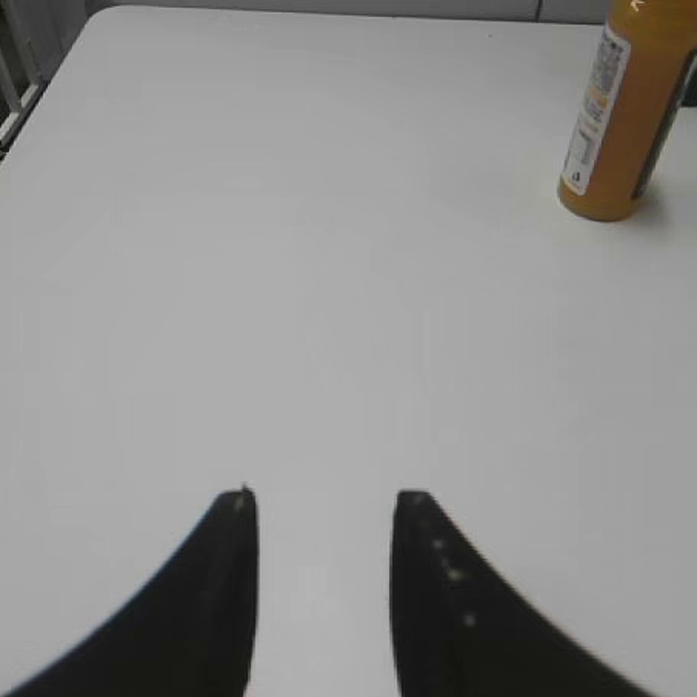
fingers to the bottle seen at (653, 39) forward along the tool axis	13.3 inches
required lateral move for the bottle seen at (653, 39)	right
